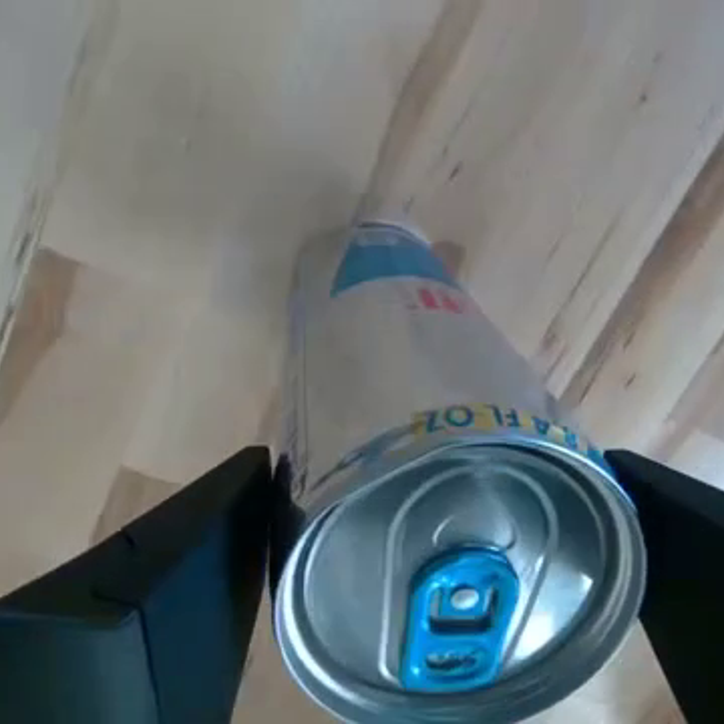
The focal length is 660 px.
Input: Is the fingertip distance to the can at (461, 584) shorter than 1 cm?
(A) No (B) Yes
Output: (A) No
